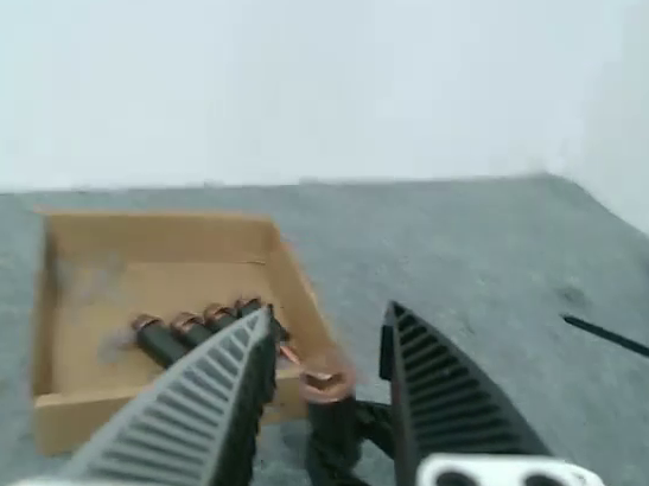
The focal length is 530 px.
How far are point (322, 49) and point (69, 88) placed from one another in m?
0.23

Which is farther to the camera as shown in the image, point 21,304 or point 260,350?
point 21,304

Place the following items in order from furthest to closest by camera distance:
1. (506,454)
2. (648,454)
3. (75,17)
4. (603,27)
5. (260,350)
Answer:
(603,27), (75,17), (648,454), (260,350), (506,454)

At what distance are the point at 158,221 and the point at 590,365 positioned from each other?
0.986 ft

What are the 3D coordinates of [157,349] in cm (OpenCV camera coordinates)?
(-9.2, 5.9, 29.9)

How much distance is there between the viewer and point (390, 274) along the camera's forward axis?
38.3 cm

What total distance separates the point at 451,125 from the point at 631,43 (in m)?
0.24

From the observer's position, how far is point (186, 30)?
0.45 metres

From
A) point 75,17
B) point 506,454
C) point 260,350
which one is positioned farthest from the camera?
point 75,17

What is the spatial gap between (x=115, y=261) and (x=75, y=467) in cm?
31.5

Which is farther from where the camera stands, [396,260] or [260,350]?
[396,260]

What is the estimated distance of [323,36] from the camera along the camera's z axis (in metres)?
0.51

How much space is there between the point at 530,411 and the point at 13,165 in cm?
43.8

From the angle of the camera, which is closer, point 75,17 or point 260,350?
point 260,350

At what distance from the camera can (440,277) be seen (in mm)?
385

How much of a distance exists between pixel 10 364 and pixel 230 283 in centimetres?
13.7

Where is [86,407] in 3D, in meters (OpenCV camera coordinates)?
(-0.105, 0.072, 0.240)

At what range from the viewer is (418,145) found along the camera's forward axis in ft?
2.10

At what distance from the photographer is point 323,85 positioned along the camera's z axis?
0.54 meters

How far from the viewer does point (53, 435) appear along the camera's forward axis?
0.788 ft

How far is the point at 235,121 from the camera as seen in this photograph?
523 millimetres

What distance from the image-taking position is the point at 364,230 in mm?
427

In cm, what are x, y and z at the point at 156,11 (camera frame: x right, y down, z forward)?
(-13.5, -18.6, 43.2)
